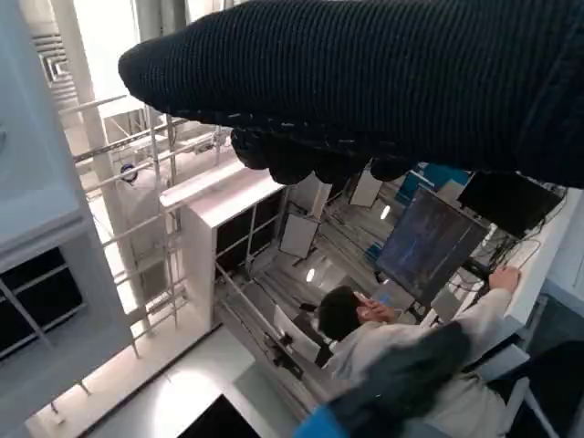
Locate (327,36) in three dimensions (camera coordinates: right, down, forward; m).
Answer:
(0.006, -0.032, 0.065)

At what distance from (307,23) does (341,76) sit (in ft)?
0.04

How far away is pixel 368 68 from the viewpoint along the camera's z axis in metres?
0.06

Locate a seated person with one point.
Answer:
[382, 338]

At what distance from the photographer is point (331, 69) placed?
66mm

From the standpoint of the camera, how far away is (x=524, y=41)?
53 millimetres

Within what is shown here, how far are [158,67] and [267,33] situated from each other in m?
0.03

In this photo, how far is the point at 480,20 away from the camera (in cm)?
5.6

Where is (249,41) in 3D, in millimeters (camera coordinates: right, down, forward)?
(-8, -34, 71)

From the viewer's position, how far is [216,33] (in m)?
0.07

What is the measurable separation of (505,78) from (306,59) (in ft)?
0.11

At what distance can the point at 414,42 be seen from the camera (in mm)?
60

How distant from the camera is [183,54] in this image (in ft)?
0.25

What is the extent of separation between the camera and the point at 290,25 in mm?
67

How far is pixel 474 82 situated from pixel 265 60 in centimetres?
3.7
